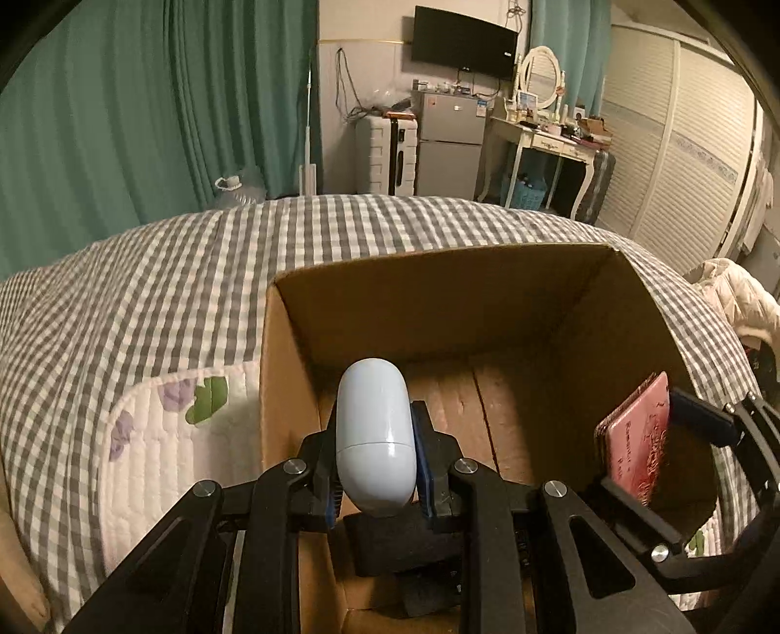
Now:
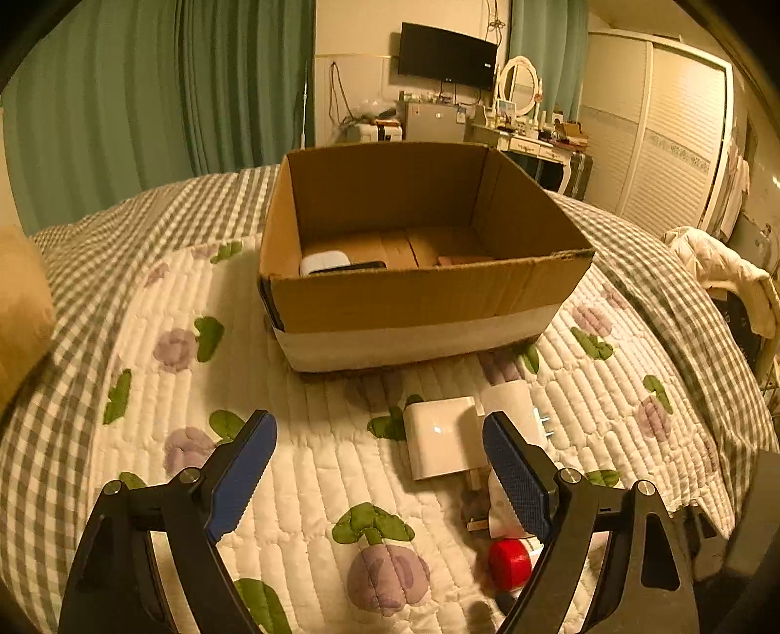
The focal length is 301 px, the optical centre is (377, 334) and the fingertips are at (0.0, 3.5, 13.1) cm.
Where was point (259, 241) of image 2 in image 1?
[251, 383]
